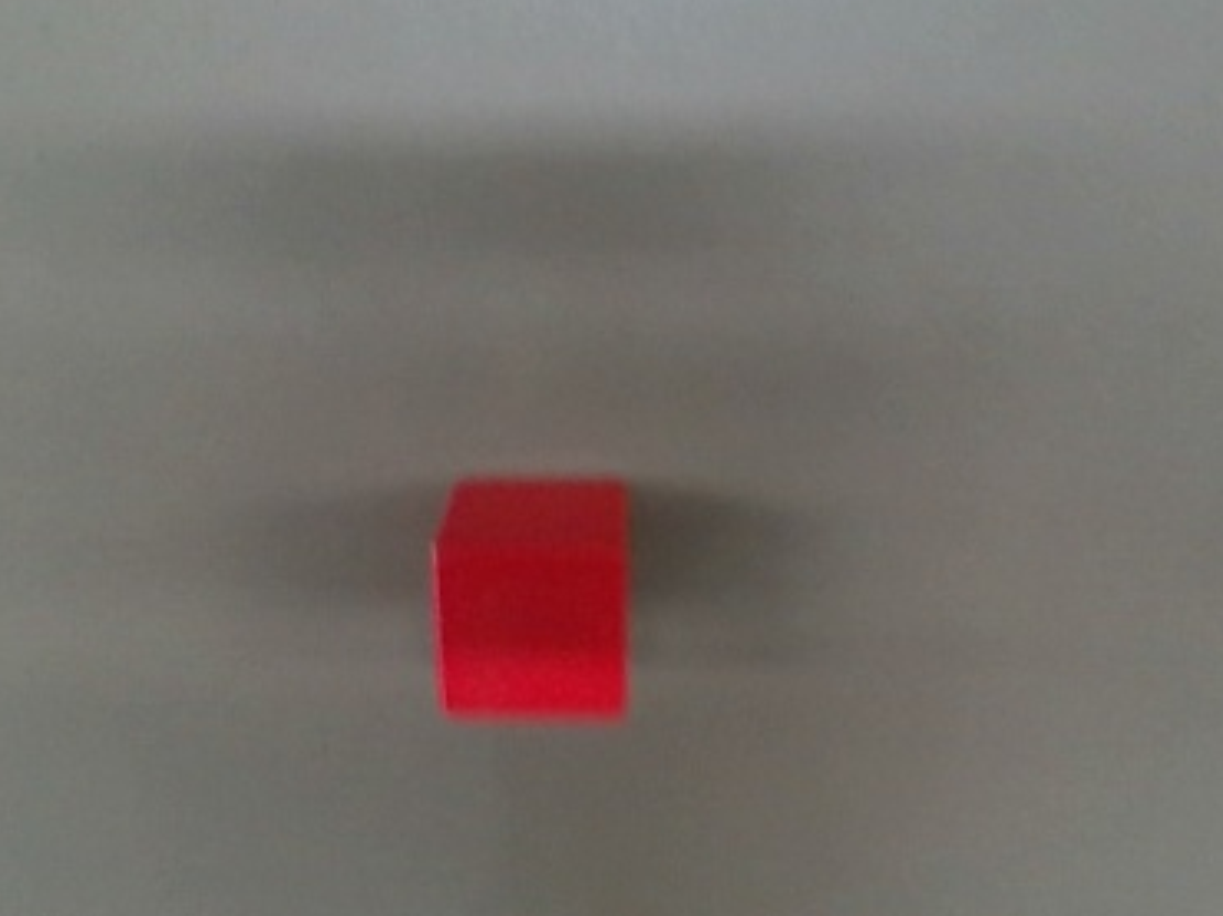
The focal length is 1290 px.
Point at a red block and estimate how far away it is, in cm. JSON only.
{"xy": [527, 547], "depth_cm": 30.5}
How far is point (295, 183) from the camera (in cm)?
32.6
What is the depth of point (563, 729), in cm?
38.0
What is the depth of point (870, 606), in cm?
36.3
